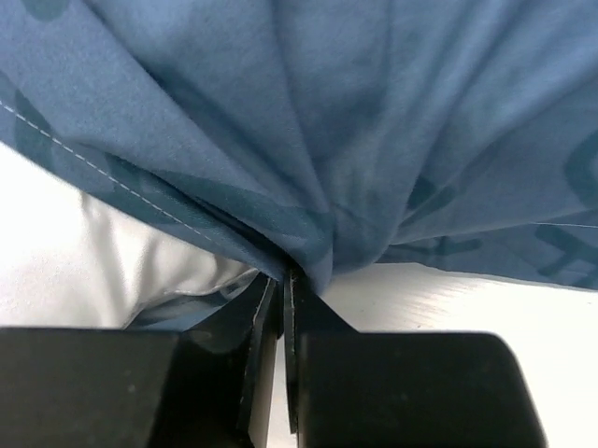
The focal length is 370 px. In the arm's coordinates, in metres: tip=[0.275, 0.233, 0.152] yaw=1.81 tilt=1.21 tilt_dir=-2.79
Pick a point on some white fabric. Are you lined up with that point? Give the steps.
White fabric: at (81, 265)
Where the gripper would land, going straight down: (283, 270)
Gap right in the image ≈ -0.069 m
Gap up in the image ≈ -0.002 m
Image right, in the arm's axes = (cos(yaw), sin(yaw)) = (cos(1.81), sin(1.81)) = (-0.237, 0.972)
Image up, in the arm's axes = (-sin(yaw), cos(yaw)) = (-0.972, -0.237)
Move = gap right × image right + gap up × image up = -0.069 × (-0.237, 0.972) + (-0.002) × (-0.972, -0.237) = (0.018, -0.067) m
Goal = tip + move = (0.275, 0.233) + (0.018, -0.067) = (0.293, 0.166) m
Length of the move = √(0.018² + (-0.067)²) = 0.069 m
Lined up (within 0.02 m)? 0.069 ≥ 0.02, so no
